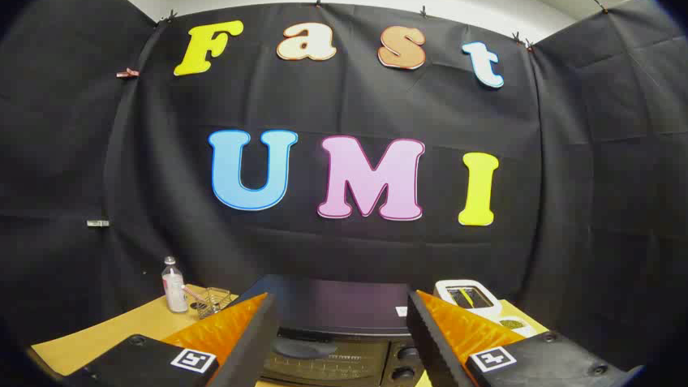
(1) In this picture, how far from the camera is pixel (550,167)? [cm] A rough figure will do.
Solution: 87 cm
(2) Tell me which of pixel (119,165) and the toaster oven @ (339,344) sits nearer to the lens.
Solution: The toaster oven @ (339,344)
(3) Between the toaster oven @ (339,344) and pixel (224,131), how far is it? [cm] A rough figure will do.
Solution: 84 cm
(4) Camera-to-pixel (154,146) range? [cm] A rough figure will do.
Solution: 80 cm
